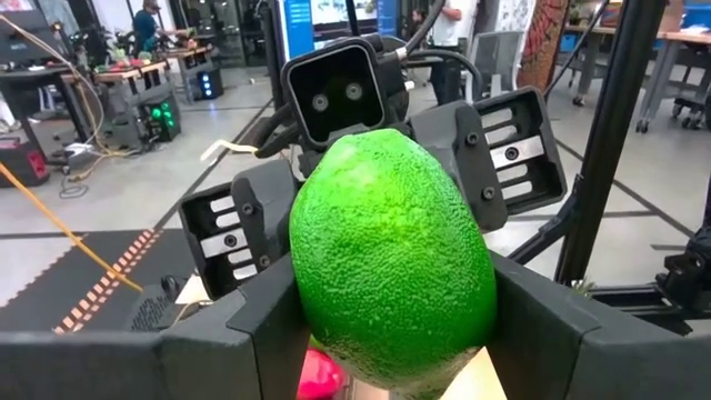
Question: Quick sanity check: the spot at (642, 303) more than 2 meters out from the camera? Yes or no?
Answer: no

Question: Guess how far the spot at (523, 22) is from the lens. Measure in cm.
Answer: Around 434.1 centimeters.

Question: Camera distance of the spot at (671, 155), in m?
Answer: 3.460 meters or so.

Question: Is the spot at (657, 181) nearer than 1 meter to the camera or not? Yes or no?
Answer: no

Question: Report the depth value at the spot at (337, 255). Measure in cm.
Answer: I'd estimate 7.8 centimeters.

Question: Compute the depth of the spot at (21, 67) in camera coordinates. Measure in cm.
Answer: It's 331.3 centimeters away.

